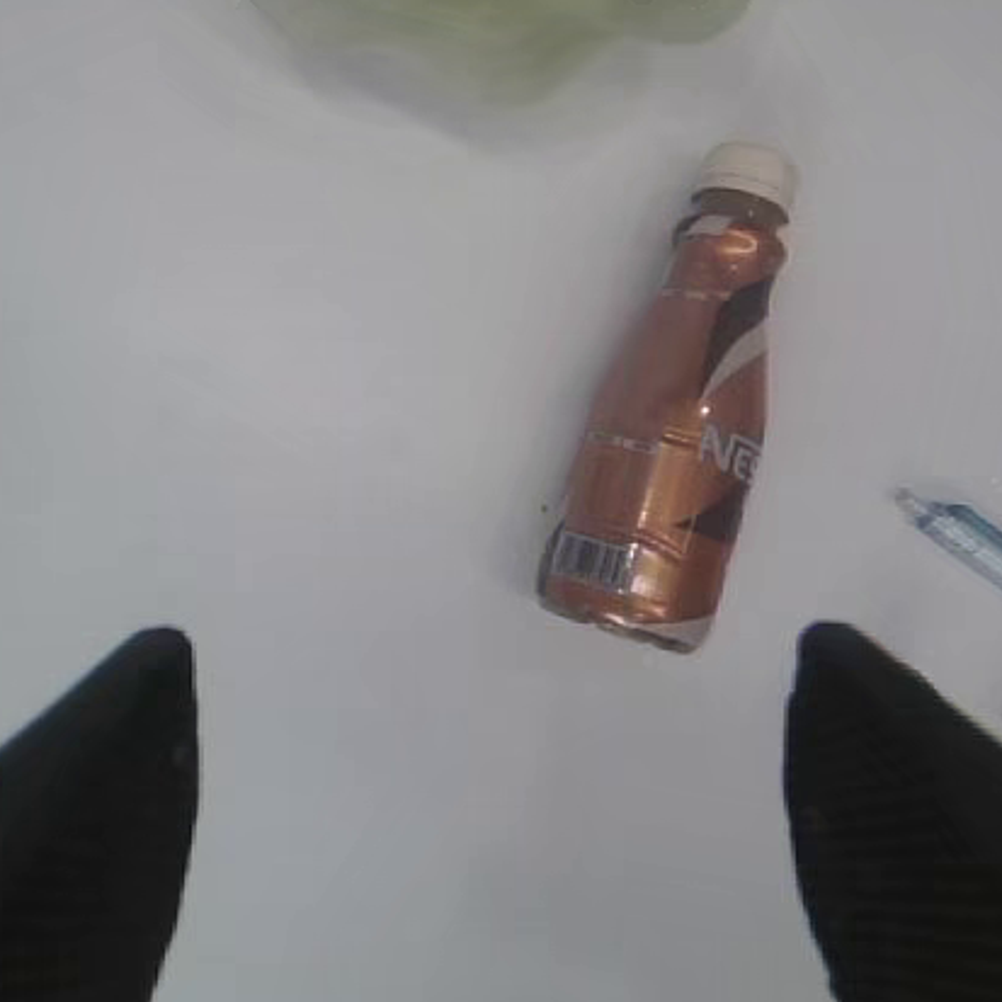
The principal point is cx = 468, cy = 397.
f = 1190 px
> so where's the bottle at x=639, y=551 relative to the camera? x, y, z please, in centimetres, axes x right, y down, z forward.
(5.1, 4.7, 35.9)
